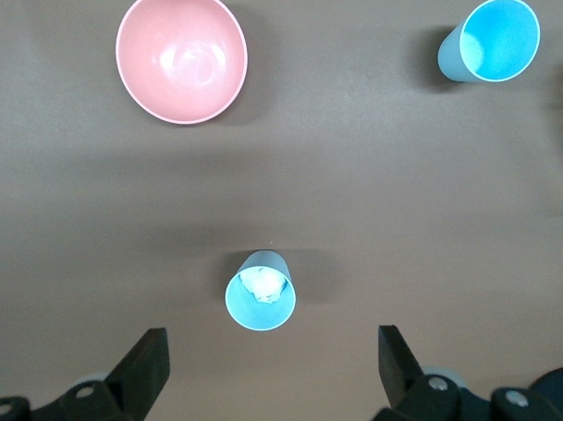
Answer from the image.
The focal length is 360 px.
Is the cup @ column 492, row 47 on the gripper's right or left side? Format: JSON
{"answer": "right"}
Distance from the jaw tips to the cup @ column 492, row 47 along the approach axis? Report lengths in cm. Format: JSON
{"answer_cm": 25.9}
